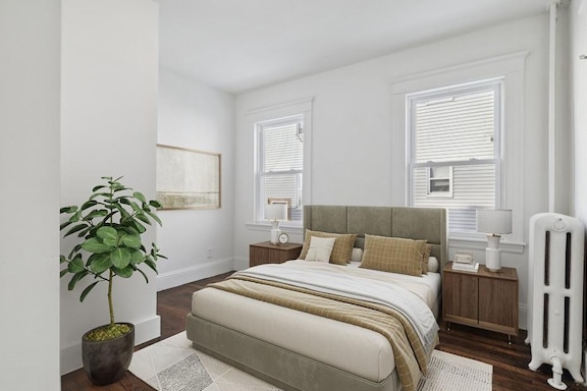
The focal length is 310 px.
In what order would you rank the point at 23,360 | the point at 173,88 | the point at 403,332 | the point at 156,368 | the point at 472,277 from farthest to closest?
1. the point at 173,88
2. the point at 472,277
3. the point at 156,368
4. the point at 403,332
5. the point at 23,360

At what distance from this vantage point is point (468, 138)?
10.6ft

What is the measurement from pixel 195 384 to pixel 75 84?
230cm

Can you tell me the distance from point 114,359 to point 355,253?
2.42 metres

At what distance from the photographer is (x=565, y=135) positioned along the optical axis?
261cm

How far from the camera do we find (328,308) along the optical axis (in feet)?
6.44

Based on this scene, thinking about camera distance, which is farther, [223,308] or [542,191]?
[542,191]

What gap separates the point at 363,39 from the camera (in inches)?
130

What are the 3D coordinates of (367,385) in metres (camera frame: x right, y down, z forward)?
(0.39, 1.00, 1.59)

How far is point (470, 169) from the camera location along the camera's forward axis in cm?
321

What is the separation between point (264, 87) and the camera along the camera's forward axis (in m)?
4.76

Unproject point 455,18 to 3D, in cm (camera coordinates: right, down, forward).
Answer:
(155, -170, 290)

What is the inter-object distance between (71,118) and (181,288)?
254 centimetres

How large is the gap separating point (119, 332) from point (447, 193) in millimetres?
3297

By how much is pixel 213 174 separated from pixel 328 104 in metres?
2.03

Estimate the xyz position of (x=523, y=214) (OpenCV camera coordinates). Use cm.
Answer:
(221, 18, 286)

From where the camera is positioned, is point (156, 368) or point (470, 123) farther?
point (470, 123)

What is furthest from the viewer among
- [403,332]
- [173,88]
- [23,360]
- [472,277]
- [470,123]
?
[173,88]

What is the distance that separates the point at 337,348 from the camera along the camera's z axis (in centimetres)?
172

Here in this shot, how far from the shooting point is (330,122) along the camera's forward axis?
13.5 feet

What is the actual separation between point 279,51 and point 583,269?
3469mm

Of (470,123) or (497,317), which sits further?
(470,123)

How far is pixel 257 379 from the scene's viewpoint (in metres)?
2.08
